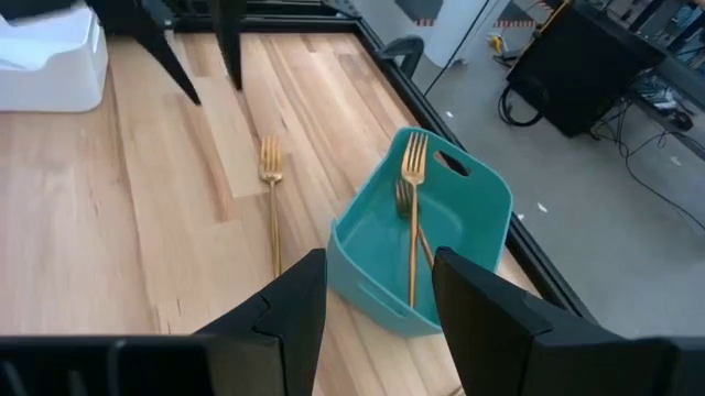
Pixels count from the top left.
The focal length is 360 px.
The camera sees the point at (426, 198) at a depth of 45 cm.
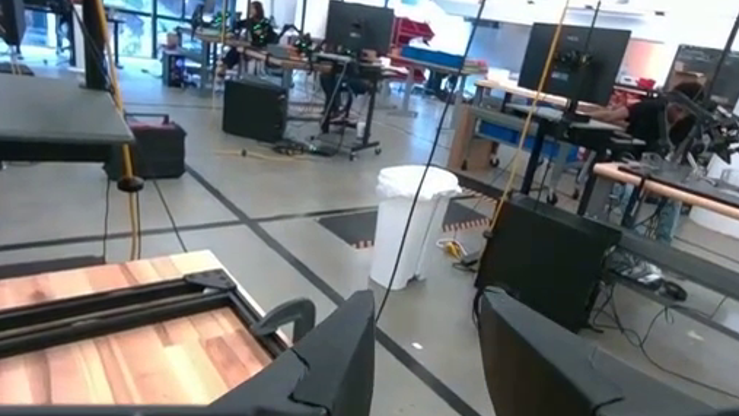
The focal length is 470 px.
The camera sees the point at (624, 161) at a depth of 244 cm.
